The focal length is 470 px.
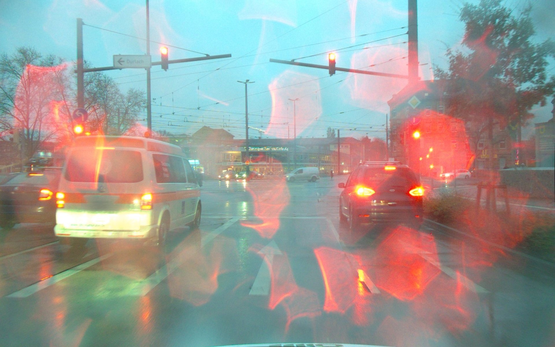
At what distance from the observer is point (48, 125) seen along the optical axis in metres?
18.3

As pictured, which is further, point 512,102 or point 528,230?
point 512,102

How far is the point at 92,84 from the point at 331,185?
459 inches

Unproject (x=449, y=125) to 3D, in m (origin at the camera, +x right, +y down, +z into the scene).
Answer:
(6.92, -1.76, 19.27)

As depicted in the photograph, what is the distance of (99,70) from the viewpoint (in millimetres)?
18625

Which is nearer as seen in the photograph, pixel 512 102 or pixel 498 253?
pixel 498 253

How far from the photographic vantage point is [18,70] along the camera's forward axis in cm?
1759

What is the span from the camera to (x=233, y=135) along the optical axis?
67.0 meters

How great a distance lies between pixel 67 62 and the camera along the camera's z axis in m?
18.3

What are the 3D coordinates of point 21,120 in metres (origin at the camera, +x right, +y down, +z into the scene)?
(-9.97, -1.83, 17.88)

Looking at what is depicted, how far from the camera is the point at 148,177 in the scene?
8.56m

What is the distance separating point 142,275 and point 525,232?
23.7 feet

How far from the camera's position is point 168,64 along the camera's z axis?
62.8 ft

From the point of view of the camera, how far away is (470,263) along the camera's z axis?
790 cm

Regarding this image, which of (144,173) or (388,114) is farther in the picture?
(388,114)

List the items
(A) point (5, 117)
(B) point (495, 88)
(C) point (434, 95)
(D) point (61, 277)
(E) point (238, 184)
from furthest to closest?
(E) point (238, 184)
(C) point (434, 95)
(A) point (5, 117)
(B) point (495, 88)
(D) point (61, 277)

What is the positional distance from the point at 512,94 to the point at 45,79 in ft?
53.6

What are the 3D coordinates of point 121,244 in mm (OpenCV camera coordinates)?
(-2838, 1236, 8254)

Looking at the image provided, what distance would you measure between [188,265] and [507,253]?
6.00 meters

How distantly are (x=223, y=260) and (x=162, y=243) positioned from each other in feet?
4.34

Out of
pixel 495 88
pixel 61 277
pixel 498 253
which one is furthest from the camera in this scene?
pixel 495 88

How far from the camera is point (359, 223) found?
11.9 m

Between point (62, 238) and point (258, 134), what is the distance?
5944 centimetres
